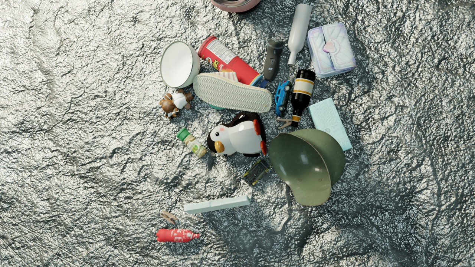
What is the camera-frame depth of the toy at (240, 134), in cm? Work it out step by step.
Edges: (206, 138), (266, 138)
True size across the view ≈ 19.1 cm
Size in the image = 266 - 206 = 60 px
Focal length ≈ 340 px
Distance = focal length * true size / size in the image = 340 * 19.1 / 60 = 108.2 cm
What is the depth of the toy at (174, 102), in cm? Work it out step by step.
Edges: (162, 109), (192, 95)
True size across the view ≈ 11.2 cm
Size in the image = sqrt((192 - 162)^2 + (109 - 95)^2) = 33 px
Distance = focal length * true size / size in the image = 340 * 11.2 / 33 = 115.4 cm
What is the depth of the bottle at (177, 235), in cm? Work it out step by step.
Edges: (156, 235), (199, 236)
True size across the view ≈ 14.3 cm
Size in the image = sqrt((199 - 156)^2 + (236 - 235)^2) = 43 px
Distance = focal length * true size / size in the image = 340 * 14.3 / 43 = 113.1 cm
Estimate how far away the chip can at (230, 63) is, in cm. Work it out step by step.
Edges: (203, 42), (257, 86)
True size across the view ≈ 22.9 cm
Size in the image = sqrt((257 - 203)^2 + (86 - 42)^2) = 70 px
Distance = focal length * true size / size in the image = 340 * 22.9 / 70 = 111.2 cm
